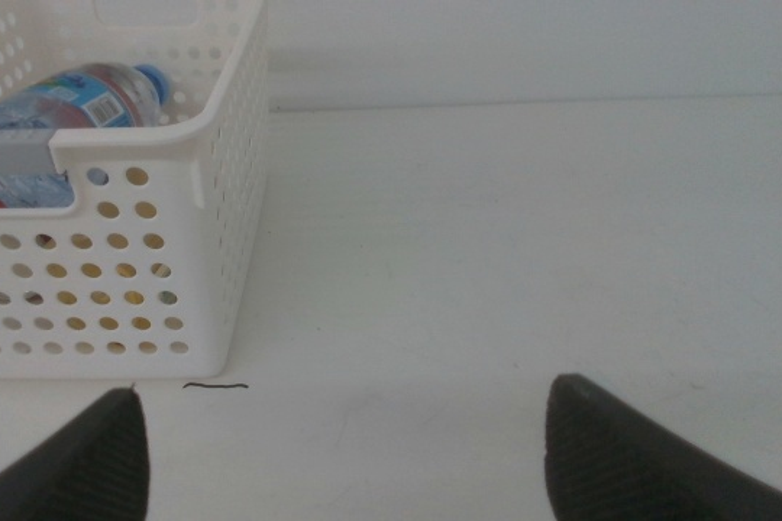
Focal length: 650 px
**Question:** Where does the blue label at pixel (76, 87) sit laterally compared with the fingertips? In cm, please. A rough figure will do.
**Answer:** Left: 14 cm

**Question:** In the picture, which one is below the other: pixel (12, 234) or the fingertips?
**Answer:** The fingertips

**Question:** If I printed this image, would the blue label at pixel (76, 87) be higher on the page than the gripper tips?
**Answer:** Yes

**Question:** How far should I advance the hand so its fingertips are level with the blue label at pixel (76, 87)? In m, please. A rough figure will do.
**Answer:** About 0.26 m

